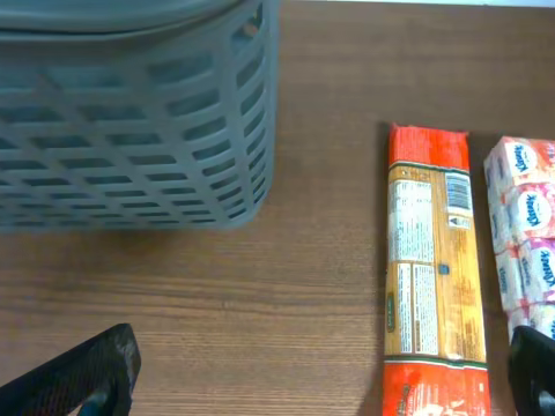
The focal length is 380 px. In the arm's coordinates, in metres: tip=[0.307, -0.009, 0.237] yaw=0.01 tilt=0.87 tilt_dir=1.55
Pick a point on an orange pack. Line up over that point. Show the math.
Orange pack: pixel (430, 266)
Where the gripper would land: (312, 373)
Gap right in the picture ≈ 0.101 m
Gap up in the picture ≈ 0.086 m
Picture right, in the arm's axes = (cos(yaw), sin(yaw)) = (cos(0.01), sin(0.01)) = (1.000, 0.010)
Picture up, in the arm's axes = (-sin(yaw), cos(yaw)) = (-0.010, 1.000)
Move = gap right × picture right + gap up × picture up = 0.101 × (1.000, 0.010) + 0.086 × (-0.010, 1.000) = (0.100, 0.087) m
Target = tip + move = (0.307, -0.009) + (0.100, 0.087) = (0.407, 0.078) m
Distance to move = √(0.100² + 0.087²) = 0.133 m
Lined up before the move (within 0.02 m)? 0.133 ≥ 0.02, so no
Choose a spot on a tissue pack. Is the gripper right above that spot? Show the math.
Tissue pack: pixel (541, 254)
Where the gripper would land: (312, 373)
Gap right in the picture ≈ 0.187 m
Gap up in the picture ≈ 0.090 m
Picture right, in the arm's axes = (cos(yaw), sin(yaw)) = (cos(0.01), sin(0.01)) = (1.000, 0.010)
Picture up, in the arm's axes = (-sin(yaw), cos(yaw)) = (-0.010, 1.000)
Move = gap right × picture right + gap up × picture up = 0.187 × (1.000, 0.010) + 0.090 × (-0.010, 1.000) = (0.186, 0.092) m
Target = tip + move = (0.307, -0.009) + (0.186, 0.092) = (0.493, 0.083) m
Distance to move = √(0.186² + 0.092²) = 0.208 m
Lined up (within 0.02 m)? 0.208 ≥ 0.02, so no
